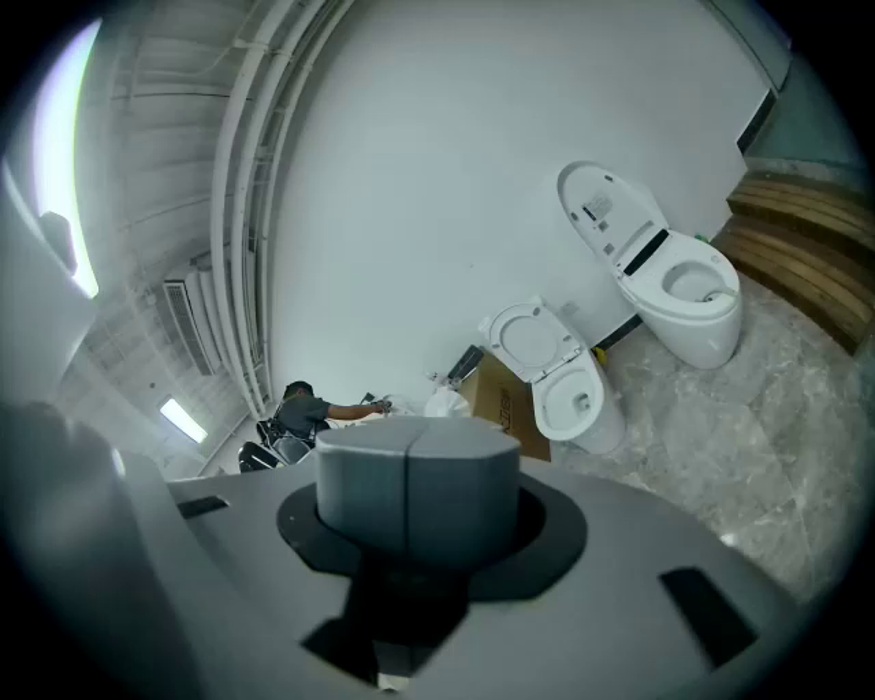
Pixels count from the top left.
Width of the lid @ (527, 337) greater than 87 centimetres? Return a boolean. false
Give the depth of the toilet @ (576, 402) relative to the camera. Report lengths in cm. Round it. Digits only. 98
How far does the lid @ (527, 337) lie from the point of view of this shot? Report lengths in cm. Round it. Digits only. 97
